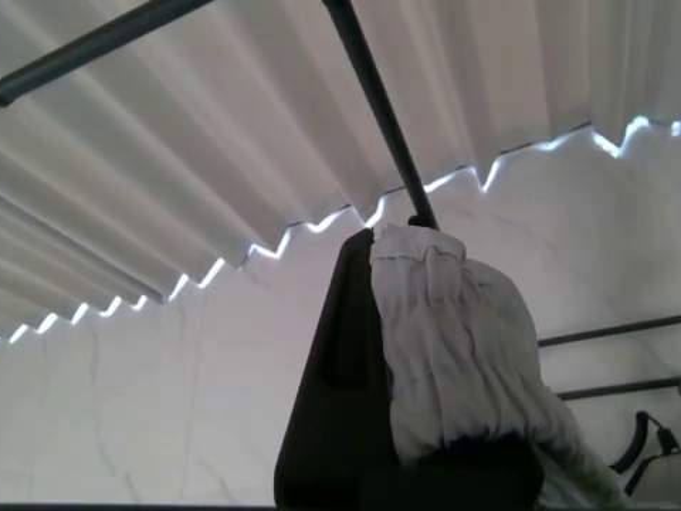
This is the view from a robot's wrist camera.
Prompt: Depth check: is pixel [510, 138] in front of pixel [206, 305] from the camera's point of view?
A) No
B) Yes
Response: B

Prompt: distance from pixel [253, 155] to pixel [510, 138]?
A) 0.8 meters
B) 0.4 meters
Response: A

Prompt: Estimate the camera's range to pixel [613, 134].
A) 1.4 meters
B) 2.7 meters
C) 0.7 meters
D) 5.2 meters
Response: A

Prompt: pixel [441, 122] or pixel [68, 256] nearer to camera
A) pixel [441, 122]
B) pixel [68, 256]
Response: A

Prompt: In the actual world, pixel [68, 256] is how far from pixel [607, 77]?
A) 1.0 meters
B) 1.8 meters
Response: B

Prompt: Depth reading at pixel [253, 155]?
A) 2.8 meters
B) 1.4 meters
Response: B

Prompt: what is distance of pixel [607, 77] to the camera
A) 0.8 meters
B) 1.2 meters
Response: B

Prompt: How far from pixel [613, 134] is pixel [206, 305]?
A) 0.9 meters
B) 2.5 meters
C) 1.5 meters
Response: C

